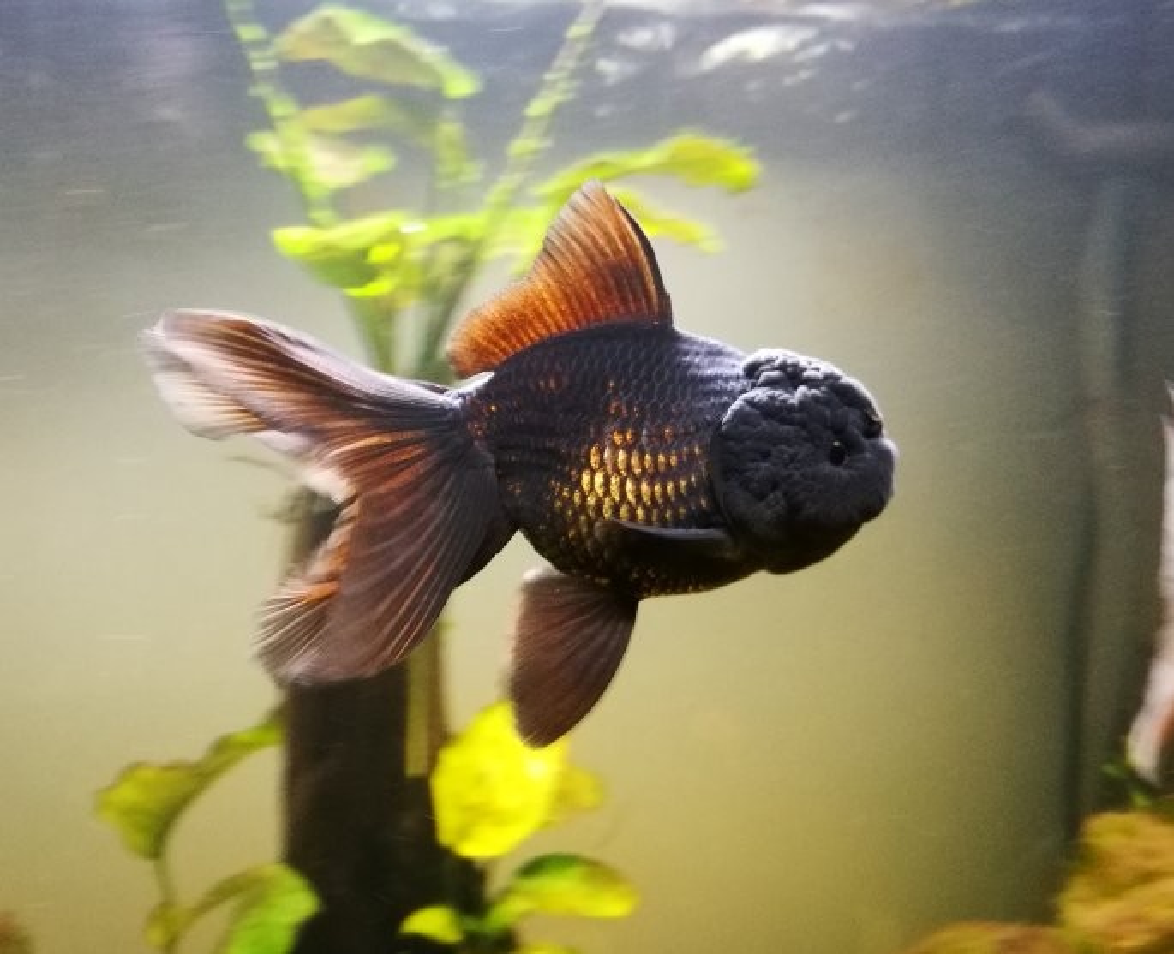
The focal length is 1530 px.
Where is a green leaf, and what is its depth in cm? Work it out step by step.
Location: (662, 161)
Edge pixels: (535, 189), (753, 156)
Span in the image = sqrt((753 - 535)^2 + (189 - 156)^2) = 220 px
Physical span: about 5.0 cm
Distance = focal length * physical span / span in the image = 1530 * 5.0 / 220 = 34.8 cm
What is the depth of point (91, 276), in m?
0.462
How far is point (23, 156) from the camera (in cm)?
45.9
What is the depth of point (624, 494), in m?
0.223
